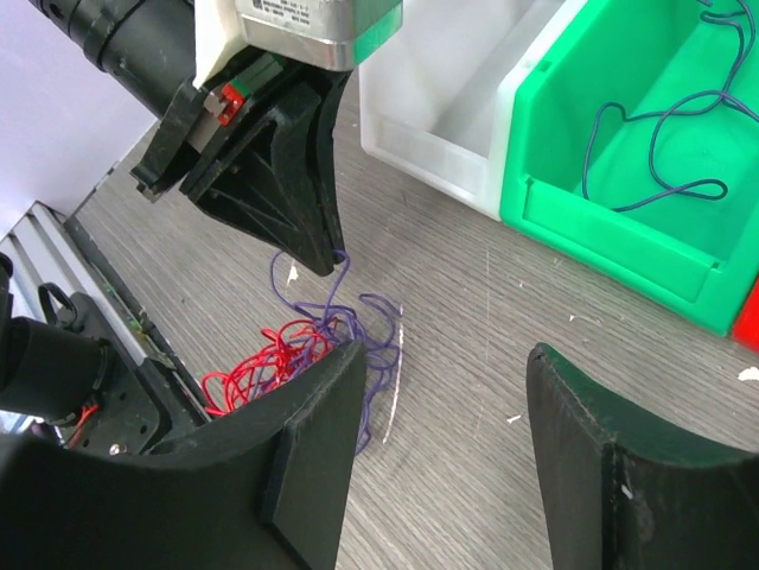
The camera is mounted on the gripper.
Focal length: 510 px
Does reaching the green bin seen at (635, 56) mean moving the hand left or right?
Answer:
right
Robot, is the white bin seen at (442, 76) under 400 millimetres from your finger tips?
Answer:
Yes
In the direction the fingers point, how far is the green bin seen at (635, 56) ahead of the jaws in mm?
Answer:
182
